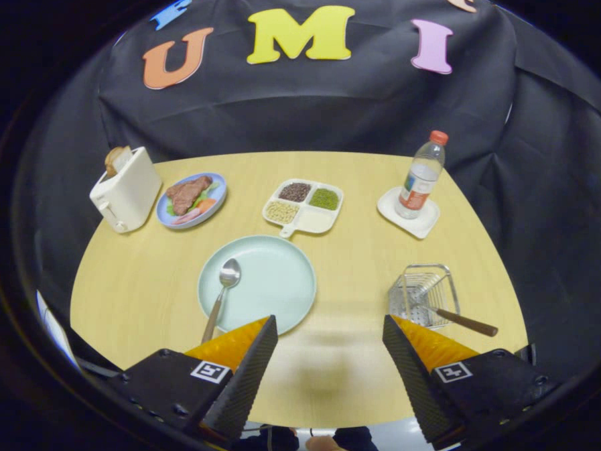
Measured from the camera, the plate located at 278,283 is 35.0 cm away.
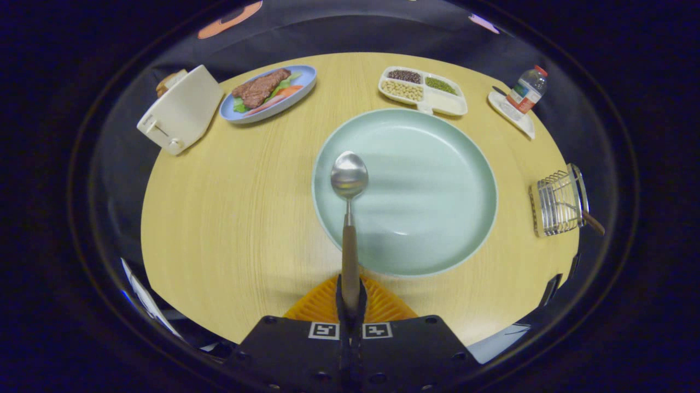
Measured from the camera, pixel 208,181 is 20.5 cm away.
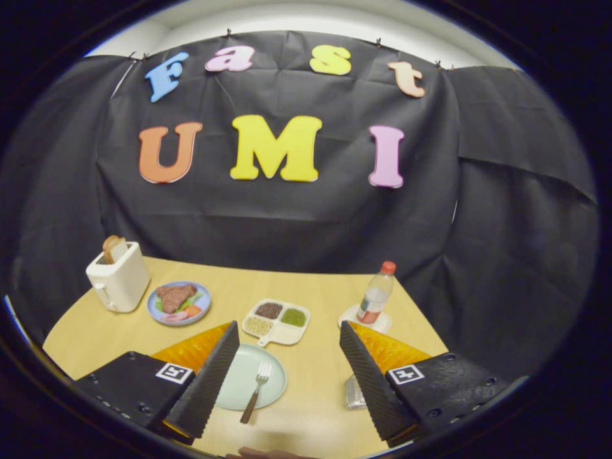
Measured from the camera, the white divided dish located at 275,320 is 46.8 cm away.
